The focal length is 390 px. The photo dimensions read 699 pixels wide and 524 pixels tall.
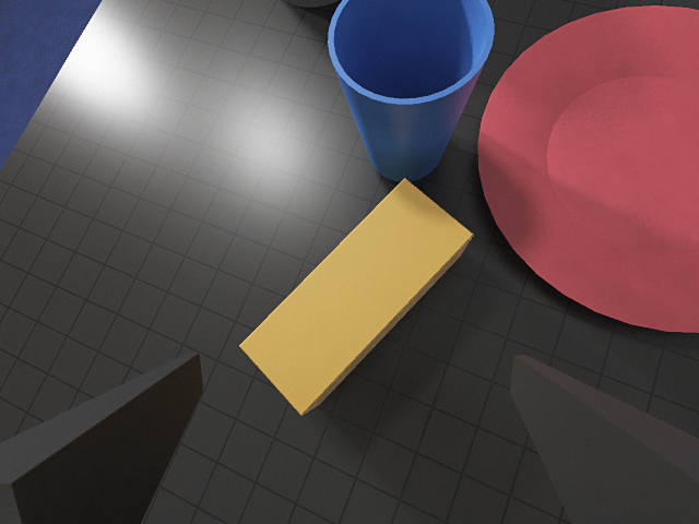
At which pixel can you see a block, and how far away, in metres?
(356, 296), 0.225 metres

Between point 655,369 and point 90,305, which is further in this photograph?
point 90,305

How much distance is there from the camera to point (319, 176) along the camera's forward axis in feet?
1.002

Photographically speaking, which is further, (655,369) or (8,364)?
(8,364)

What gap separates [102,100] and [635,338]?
0.460 m

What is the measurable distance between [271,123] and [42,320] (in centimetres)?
24.0

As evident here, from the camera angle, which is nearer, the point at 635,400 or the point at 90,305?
the point at 635,400

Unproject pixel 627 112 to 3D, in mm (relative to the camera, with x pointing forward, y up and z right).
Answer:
(282, 108, 201)

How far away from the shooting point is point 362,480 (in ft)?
0.830

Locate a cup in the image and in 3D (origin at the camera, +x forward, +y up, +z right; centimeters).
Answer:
[409, 67], at (25.9, 12.9, 4.0)

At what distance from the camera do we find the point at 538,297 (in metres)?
0.265

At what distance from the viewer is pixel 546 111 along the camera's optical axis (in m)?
0.287

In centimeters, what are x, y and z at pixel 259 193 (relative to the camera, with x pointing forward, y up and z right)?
(30.9, 5.4, -7.1)

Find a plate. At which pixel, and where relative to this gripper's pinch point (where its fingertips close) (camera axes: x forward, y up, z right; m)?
[604, 163], offset (0.143, 0.108, 0.179)

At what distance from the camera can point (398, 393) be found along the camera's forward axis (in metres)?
0.262

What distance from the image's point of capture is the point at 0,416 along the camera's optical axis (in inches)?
11.55

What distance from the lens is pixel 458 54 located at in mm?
227

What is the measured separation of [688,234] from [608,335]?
0.285ft

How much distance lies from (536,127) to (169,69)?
0.312m

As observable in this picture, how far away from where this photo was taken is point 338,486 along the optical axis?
10.00 inches
